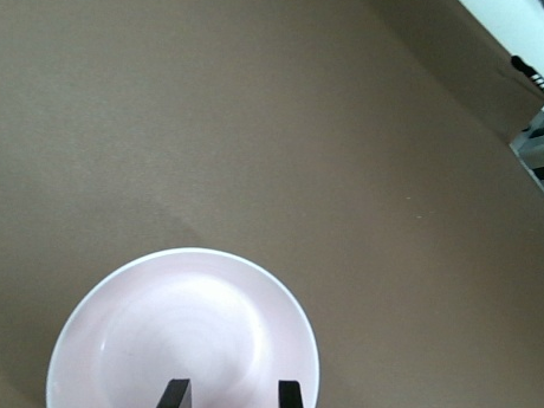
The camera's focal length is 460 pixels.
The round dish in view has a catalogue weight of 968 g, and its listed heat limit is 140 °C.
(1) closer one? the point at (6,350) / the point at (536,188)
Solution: The point at (6,350)
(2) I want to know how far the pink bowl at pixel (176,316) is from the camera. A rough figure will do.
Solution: 21 cm
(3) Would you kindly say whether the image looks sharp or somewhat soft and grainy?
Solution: Somewhat soft and grainy
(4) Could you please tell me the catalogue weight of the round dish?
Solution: 968 g
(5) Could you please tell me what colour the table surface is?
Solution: Brown
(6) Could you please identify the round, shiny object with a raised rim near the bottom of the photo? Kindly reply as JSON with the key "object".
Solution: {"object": "bowl"}
